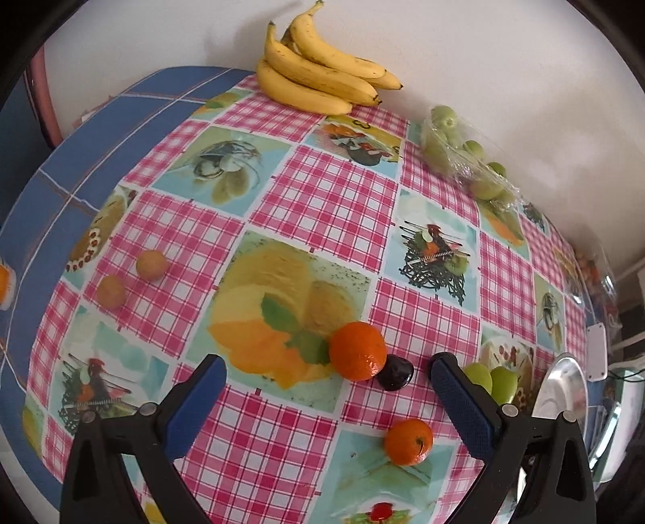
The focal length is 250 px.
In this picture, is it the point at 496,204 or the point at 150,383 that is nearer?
the point at 150,383

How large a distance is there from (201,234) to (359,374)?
0.168 m

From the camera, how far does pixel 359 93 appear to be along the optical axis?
0.257m

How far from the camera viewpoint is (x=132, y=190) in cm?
18.8

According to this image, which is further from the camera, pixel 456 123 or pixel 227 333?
pixel 456 123

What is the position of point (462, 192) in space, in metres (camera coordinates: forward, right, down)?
(0.301, 0.195, -0.132)

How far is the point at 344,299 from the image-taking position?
0.199 meters

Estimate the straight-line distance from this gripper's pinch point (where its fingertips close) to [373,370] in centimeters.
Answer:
4.6

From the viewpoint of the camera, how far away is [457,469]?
0.160m

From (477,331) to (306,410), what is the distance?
0.185m

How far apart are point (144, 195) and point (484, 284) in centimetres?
38.3

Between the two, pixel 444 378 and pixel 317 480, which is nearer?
pixel 444 378

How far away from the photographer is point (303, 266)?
0.659 ft

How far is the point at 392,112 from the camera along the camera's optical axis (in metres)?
0.350

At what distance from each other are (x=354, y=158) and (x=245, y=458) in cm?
31.4

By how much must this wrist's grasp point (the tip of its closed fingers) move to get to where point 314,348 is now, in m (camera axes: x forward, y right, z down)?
(0.049, -0.009, 0.013)

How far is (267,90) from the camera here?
0.895ft

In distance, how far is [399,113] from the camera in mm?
348

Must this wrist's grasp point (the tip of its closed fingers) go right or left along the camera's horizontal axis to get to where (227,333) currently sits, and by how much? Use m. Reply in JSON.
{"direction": "left", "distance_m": 0.072}

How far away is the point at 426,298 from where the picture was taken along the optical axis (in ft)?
0.713

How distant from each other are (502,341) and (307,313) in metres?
0.219

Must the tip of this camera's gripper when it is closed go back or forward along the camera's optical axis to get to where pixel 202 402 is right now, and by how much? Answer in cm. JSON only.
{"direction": "back", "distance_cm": 5.0}

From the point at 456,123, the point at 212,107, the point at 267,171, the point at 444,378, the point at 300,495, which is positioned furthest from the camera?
the point at 456,123

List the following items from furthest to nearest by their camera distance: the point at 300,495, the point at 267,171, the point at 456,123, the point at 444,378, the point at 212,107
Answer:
the point at 456,123 → the point at 212,107 → the point at 267,171 → the point at 300,495 → the point at 444,378

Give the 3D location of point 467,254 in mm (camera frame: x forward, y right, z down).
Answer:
(254, 164, -34)

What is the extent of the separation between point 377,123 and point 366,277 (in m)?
0.271

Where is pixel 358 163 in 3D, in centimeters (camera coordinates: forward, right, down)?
(26.3, 3.6, -14.0)
